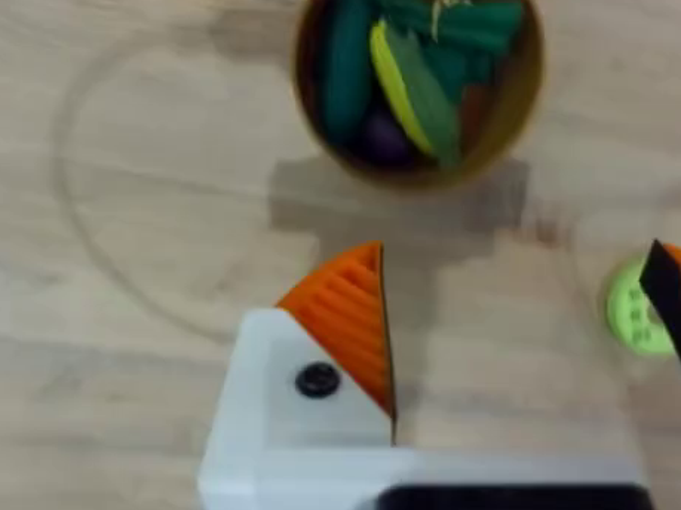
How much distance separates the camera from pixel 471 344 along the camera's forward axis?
433 millimetres

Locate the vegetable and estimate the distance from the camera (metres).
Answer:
[404,83], 0.290 metres

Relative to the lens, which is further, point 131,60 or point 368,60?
point 131,60

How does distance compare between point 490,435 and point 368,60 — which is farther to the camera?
point 490,435

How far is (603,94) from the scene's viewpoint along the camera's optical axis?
15.80 inches

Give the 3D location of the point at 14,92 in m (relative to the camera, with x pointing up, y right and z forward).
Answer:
(0.107, -0.213, 0.376)

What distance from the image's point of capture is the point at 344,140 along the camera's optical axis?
0.327m

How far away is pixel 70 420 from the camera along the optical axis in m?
0.420

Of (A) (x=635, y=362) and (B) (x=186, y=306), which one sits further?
(A) (x=635, y=362)

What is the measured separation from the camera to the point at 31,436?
42.1cm

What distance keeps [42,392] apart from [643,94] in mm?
506

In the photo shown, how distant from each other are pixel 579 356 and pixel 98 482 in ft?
1.306

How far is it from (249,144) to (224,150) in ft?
0.059

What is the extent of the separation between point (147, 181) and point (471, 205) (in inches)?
9.32

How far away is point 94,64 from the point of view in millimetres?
376

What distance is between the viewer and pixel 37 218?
39.2 centimetres

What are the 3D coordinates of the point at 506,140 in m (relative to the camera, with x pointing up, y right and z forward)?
(0.067, 0.097, 0.307)

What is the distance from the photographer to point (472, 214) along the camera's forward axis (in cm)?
41.3
